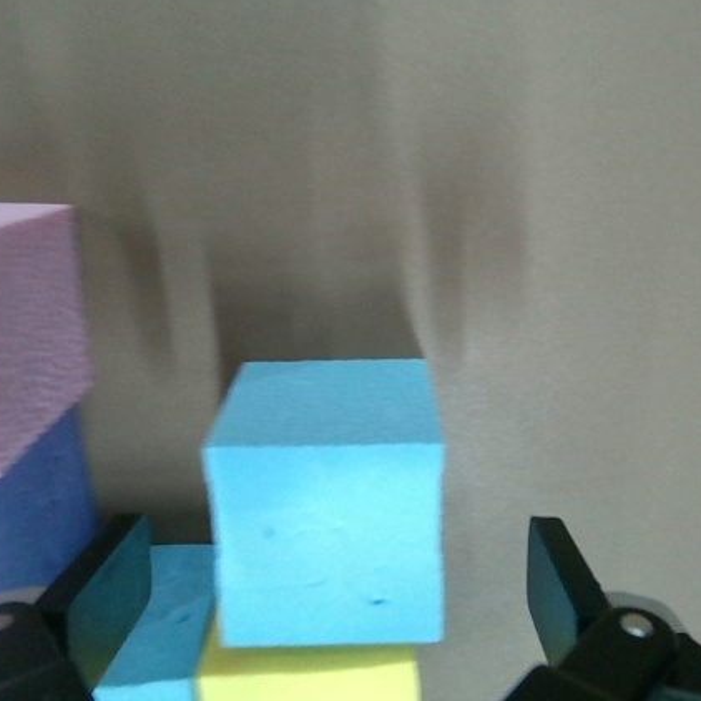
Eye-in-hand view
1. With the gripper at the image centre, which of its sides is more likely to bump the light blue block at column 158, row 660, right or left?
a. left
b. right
a
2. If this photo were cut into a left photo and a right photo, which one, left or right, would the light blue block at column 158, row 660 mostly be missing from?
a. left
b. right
b
